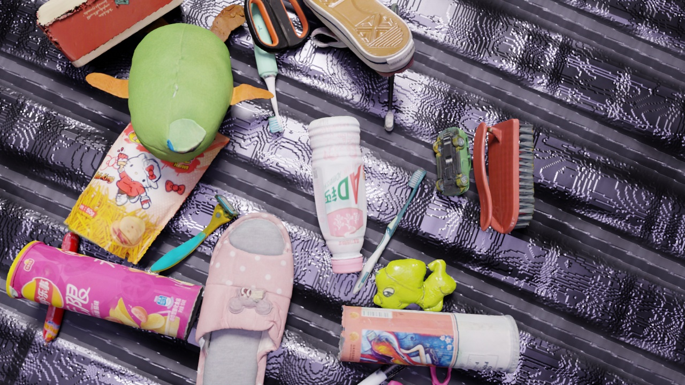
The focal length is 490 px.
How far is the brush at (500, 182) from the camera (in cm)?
63.9
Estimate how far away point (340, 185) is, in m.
0.599
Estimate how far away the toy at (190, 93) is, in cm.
61.5
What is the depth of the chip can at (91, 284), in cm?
60.4
